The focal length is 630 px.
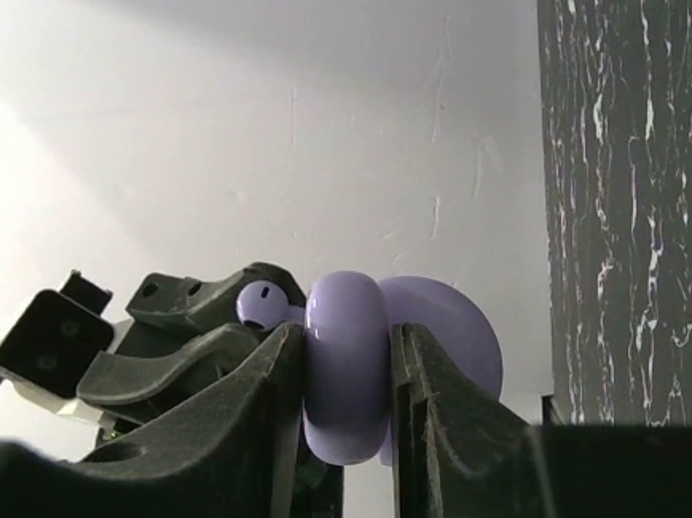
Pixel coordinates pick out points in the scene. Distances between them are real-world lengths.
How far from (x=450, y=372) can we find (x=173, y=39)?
84.5 cm

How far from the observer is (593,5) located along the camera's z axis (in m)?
0.520

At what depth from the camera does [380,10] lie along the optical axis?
2.671 feet

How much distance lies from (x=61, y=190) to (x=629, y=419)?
77.9 centimetres

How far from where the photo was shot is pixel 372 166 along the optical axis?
0.845 metres

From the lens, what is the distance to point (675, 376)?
1.285 ft

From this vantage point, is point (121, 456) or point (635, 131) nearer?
point (121, 456)

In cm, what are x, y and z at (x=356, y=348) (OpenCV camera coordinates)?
(0.2, 2.0, 13.9)

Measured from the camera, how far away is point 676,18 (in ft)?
1.156

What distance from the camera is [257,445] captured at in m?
0.083

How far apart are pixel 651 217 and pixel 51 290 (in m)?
0.369

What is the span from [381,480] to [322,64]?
577 mm

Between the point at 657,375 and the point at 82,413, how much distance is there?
0.361 m

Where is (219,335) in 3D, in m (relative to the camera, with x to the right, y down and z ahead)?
(-0.041, 0.025, 0.207)

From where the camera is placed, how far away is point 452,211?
33.00 inches

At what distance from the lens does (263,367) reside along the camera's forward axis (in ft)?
0.359

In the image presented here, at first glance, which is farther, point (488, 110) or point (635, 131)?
point (488, 110)

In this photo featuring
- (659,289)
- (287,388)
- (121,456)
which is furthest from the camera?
(659,289)

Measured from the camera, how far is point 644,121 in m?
0.416

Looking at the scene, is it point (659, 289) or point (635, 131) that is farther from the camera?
point (635, 131)

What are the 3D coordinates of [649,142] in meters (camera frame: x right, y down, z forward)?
(0.205, -0.079, 0.411)

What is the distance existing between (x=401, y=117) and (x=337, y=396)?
2.391ft

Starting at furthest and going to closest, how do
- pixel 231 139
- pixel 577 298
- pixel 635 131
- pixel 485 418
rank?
pixel 231 139
pixel 577 298
pixel 635 131
pixel 485 418
